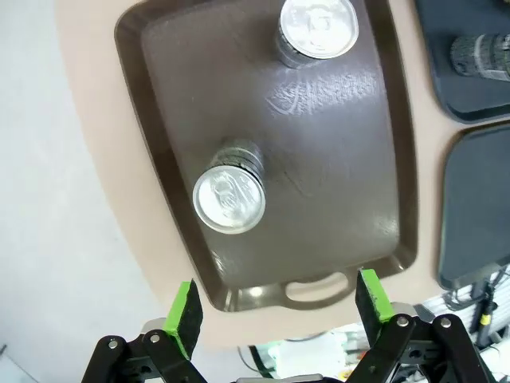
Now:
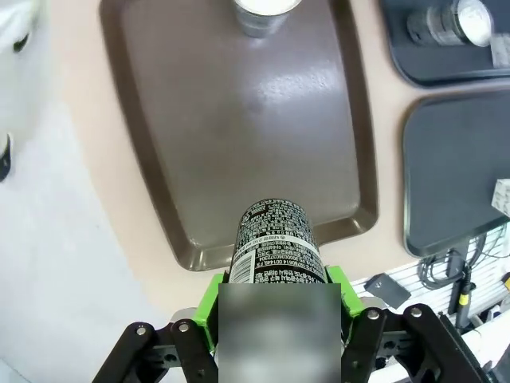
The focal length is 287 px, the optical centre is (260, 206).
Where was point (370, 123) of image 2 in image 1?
[415, 161]
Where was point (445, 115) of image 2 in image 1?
[483, 146]
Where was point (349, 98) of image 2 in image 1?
[392, 133]
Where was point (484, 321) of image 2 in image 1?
[502, 337]
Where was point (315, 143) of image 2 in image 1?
[356, 181]
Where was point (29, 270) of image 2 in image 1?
[46, 301]
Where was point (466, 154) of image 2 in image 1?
[501, 185]
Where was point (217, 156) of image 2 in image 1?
hidden
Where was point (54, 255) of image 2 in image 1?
[74, 289]
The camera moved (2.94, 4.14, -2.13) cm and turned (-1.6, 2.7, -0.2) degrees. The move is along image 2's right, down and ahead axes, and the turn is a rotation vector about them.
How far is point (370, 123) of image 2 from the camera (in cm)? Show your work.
Same point in image 1: (415, 161)
Lens distortion: too large to triangulate
Depth by eye ~ 32.3 cm
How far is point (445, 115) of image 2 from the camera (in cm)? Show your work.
Same point in image 1: (483, 146)
Lens distortion: too large to triangulate
Depth by eye ~ 34.5 cm
